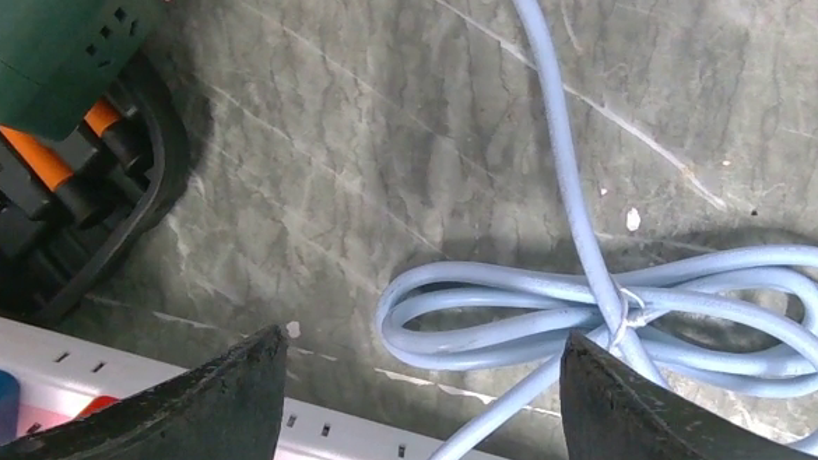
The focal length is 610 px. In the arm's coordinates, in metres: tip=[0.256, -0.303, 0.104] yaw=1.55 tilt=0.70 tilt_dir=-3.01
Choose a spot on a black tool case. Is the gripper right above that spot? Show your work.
Black tool case: pixel (14, 264)
Where the gripper would land: (458, 275)
Error right in the image: about -0.182 m
Error up in the image: about -0.002 m
Image right, in the arm's axes = (cos(yaw), sin(yaw)) = (cos(1.55), sin(1.55)) = (0.021, 1.000)
Image up, in the arm's axes = (-sin(yaw), cos(yaw)) = (-1.000, 0.021)
Move = error right * image right + error up * image up = -0.182 * (0.021, 1.000) + (-0.002) * (-1.000, 0.021) = (-0.002, -0.182) m
New position = tip + move = (0.256, -0.303) + (-0.002, -0.182) = (0.254, -0.485) m
Length of the move = sqrt((-0.002)^2 + (-0.182)^2) = 0.182 m
Lined up (within 0.02 m)? 0.182 >= 0.02, so no
